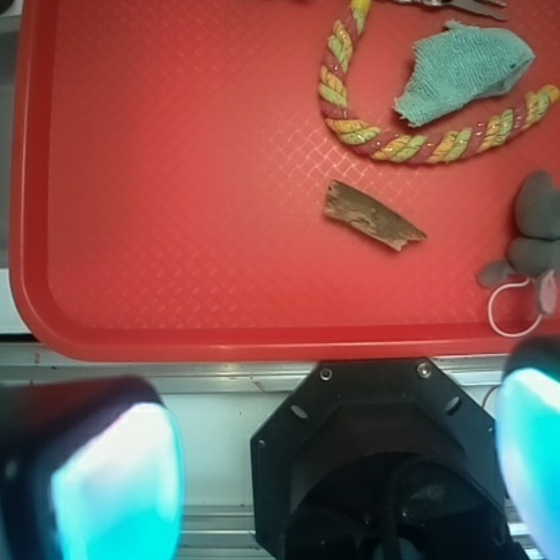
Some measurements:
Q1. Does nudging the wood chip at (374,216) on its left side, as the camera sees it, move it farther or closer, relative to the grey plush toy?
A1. closer

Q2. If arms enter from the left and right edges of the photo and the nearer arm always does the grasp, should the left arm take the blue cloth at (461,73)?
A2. no

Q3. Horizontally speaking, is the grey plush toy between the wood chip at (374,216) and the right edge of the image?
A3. yes

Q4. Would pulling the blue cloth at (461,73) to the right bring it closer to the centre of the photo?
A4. no

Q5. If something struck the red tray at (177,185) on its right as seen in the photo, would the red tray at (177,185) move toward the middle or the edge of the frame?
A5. the edge

